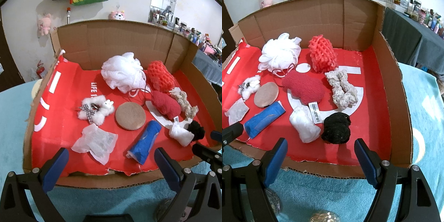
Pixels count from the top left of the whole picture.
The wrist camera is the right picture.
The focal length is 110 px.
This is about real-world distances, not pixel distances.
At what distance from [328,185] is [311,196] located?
0.029 meters

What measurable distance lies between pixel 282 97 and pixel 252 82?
0.272ft

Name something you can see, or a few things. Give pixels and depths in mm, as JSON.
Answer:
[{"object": "black puff", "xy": [336, 128], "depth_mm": 134}, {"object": "box", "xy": [391, 96], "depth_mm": 140}]

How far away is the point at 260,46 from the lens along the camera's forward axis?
0.237 meters

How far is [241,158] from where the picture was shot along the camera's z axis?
0.449 feet

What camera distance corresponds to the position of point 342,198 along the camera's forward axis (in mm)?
122

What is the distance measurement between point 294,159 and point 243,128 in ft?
0.264

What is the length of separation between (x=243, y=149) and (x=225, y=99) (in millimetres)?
156

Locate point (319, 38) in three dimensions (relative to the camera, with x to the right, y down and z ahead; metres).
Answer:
(-0.021, -0.135, 0.180)

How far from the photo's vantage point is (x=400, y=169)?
0.069 metres

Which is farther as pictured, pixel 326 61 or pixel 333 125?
pixel 326 61

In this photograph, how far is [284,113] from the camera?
173 millimetres

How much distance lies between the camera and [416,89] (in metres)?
0.210

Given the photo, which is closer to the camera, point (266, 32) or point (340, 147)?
point (340, 147)

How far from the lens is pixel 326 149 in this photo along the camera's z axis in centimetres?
15.0

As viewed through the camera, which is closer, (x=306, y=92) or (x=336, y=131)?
(x=336, y=131)

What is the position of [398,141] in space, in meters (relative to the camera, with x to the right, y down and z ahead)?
(0.074, 0.034, 0.108)

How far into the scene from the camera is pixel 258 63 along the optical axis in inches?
9.32
